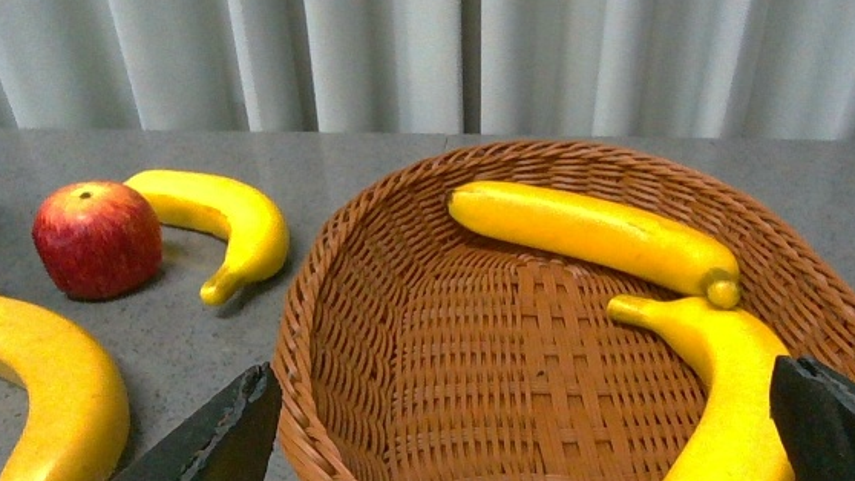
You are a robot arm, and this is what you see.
In the wrist camera, up or down from the end effector centerline, how far is the curved banana seen at (63, 460)? Measure in inches.
Answer: Down: 4.8 inches
Sideways adjustment for the apple? Measure in inches.
Answer: Left: 8.8 inches
How much do the fingers need to go left or right to get in line with the curved banana seen at (63, 460)? Measure in inches.
Answer: Left: 6.4 inches
Which way must you shift to be aligned with the yellow banana seen at (632, 239): left or right?
Answer: Right
How far must the end effector move forward until its tips are level with the basket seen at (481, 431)? Measure in inches.
Answer: 4.7 inches
Along the approach axis only, how far from the fingertips to the yellow banana seen at (632, 239)? Measure in inches.
Answer: 9.1 inches
How far forward until the jaws are level with the apple? Measure in inches.
Answer: 9.5 inches
